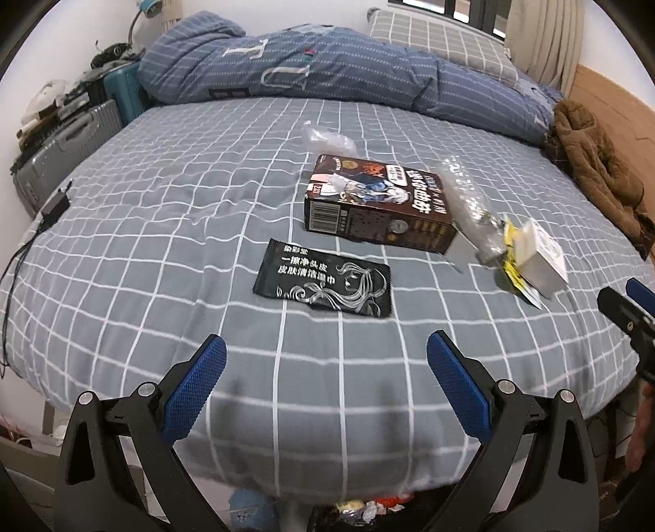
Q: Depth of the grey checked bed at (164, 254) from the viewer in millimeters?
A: 224 mm
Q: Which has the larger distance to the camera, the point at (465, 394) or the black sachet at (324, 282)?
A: The black sachet at (324, 282)
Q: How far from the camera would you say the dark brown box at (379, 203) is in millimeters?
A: 228 mm
